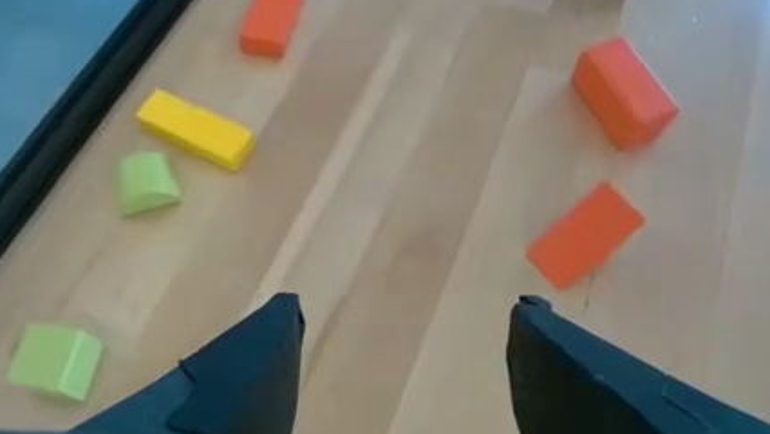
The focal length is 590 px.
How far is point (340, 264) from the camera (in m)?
0.330
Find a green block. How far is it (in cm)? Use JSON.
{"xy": [60, 351], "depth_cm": 28.1}
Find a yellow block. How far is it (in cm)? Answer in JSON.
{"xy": [212, 136], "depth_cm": 35.5}
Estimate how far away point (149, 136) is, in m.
0.371
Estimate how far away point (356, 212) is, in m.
0.346
